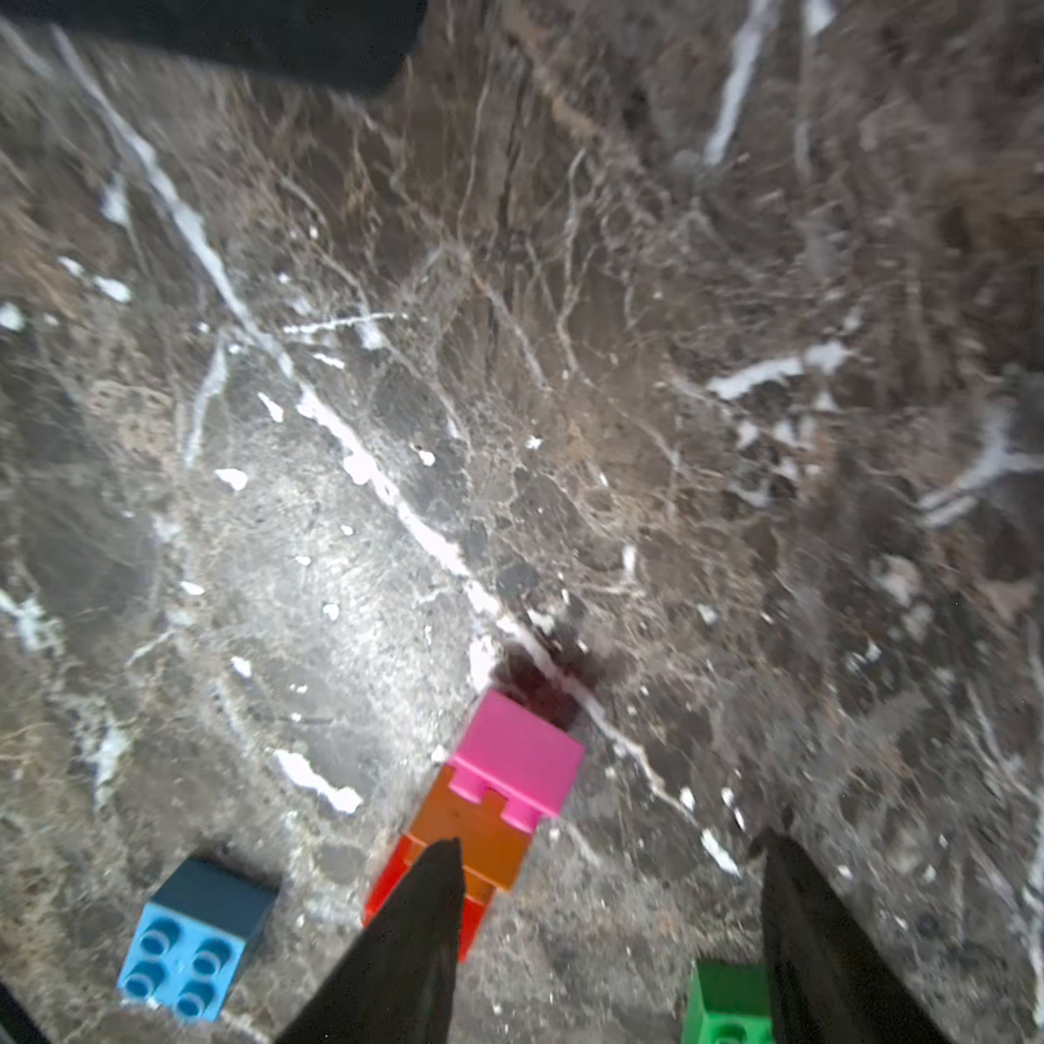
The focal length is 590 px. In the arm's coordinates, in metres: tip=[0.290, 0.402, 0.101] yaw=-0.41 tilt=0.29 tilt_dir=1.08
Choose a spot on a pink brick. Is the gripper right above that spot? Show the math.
Pink brick: pixel (518, 755)
Going straight down, the gripper lands at: (597, 657)
Gap right in the picture ≈ -0.021 m
Gap up in the picture ≈ -0.015 m
Picture right, in the arm's axes = (cos(yaw), sin(yaw)) = (cos(-0.41), sin(-0.41)) = (0.917, -0.399)
Picture up, in the arm's axes = (-sin(yaw), cos(yaw)) = (0.399, 0.917)
Move = gap right × picture right + gap up × picture up = -0.021 × (0.917, -0.399) + (-0.015) × (0.399, 0.917) = (-0.025, -0.005) m
Goal = tip + move = (0.290, 0.402) + (-0.025, -0.005) = (0.265, 0.397) m
Length of the move = √((-0.025)² + (-0.005)²) = 0.025 m
Lined up (within 0.02 m)? 0.025 ≥ 0.02, so no
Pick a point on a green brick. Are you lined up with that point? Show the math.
Green brick: pixel (745, 1013)
Going straight down, the gripper lands at: (597, 657)
Gap right in the picture ≈ 0.049 m
Gap up in the picture ≈ -0.110 m
Picture right, in the arm's axes = (cos(yaw), sin(yaw)) = (cos(-0.41), sin(-0.41)) = (0.917, -0.399)
Picture up, in the arm's axes = (-sin(yaw), cos(yaw)) = (0.399, 0.917)
Move = gap right × picture right + gap up × picture up = 0.049 × (0.917, -0.399) + (-0.110) × (0.399, 0.917) = (0.001, -0.120) m
Goal = tip + move = (0.290, 0.402) + (0.001, -0.120) = (0.291, 0.282) m
Length of the move = √(0.001² + (-0.120)²) = 0.120 m
Lined up (within 0.02 m)? 0.120 ≥ 0.02, so no
